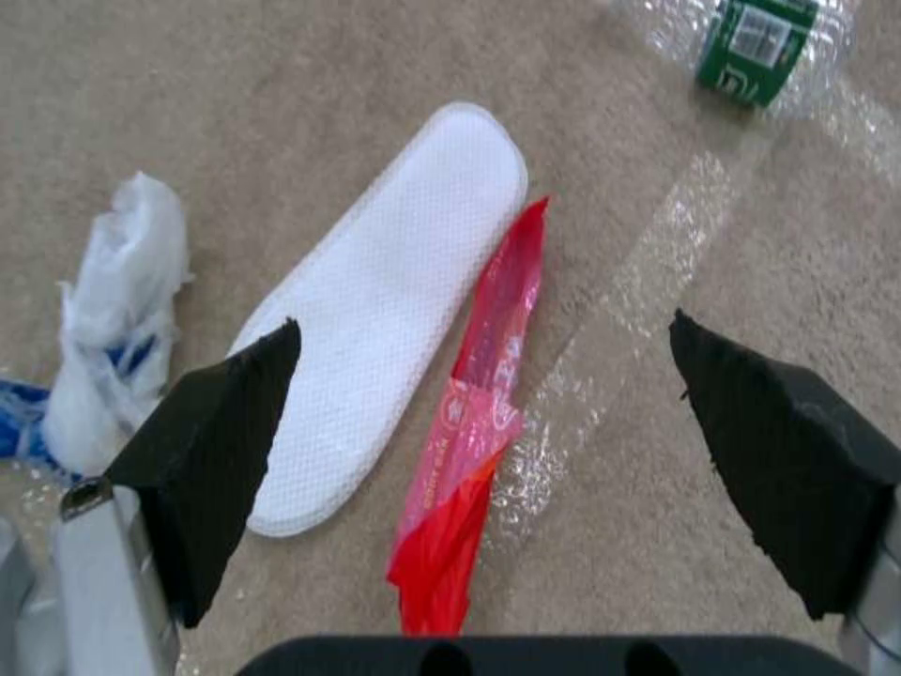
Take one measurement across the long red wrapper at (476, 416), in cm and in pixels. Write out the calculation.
True span ≈ 4.9 cm
Edges: (439, 405), (520, 429)
Span in the image = √((520 - 439)² + (429 - 405)²) = 84 px
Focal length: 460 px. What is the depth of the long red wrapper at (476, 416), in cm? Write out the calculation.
Depth = focal length · true span / span in the image = 460 · 4.9 / 84 = 26.8 cm
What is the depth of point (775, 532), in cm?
8.9
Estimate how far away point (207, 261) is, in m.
0.33
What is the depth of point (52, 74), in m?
0.37
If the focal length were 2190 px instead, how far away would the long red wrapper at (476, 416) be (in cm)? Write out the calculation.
Depth = focal length · true span / span in the image = 2190 · 4.9 / 84 = 127.8 cm
